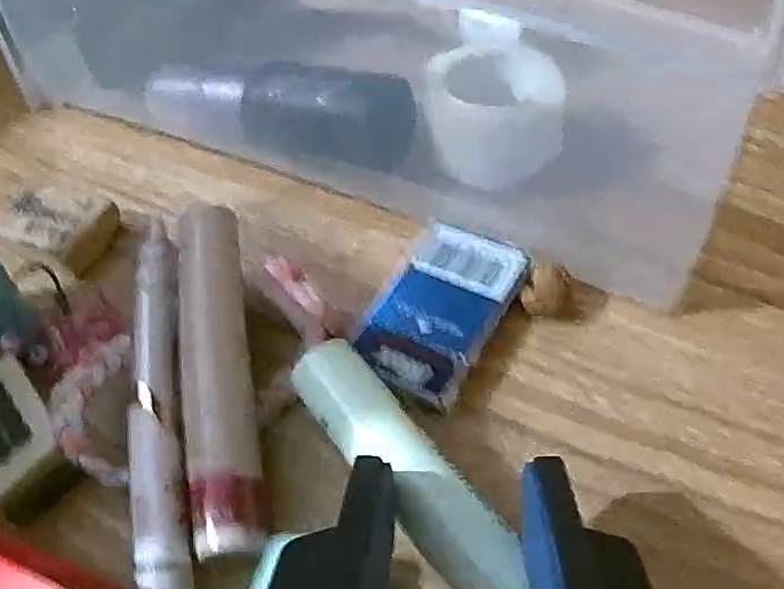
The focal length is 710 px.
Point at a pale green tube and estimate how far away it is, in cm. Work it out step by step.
Location: (418, 463)
Edge pixels: (404, 533), (465, 481)
Size in the image = sqrt((465 - 404)^2 + (533 - 481)^2) = 80 px
True size: about 1.5 cm
Distance = focal length * true size / size in the image = 710 * 1.5 / 80 = 13.3 cm
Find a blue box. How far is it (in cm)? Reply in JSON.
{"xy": [441, 315], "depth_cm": 16.3}
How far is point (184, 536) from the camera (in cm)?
12.7
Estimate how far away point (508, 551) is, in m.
0.12
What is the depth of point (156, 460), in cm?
13.4
